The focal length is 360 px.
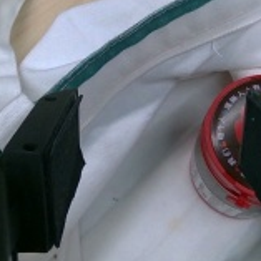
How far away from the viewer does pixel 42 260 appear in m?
0.185

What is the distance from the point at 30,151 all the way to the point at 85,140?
110mm

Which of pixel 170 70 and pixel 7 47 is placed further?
pixel 7 47

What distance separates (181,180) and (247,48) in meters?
0.093

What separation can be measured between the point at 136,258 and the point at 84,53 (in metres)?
0.131

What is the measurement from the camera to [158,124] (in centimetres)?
25.1

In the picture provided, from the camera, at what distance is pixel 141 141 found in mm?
248

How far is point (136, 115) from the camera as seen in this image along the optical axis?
0.202 metres

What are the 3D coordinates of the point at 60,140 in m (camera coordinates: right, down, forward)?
(-0.017, 0.002, 0.089)

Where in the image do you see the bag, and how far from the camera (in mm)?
(160, 43), 184 mm

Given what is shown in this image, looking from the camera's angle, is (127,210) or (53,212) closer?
(53,212)

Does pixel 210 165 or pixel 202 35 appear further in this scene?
pixel 202 35

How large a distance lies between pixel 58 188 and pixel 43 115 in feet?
0.067

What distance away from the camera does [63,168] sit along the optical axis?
0.093 m

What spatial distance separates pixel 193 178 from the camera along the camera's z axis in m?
0.223

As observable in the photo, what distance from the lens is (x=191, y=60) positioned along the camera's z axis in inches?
7.87

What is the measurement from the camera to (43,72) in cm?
21.6

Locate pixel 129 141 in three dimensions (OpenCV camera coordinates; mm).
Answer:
(-1, 6, 200)
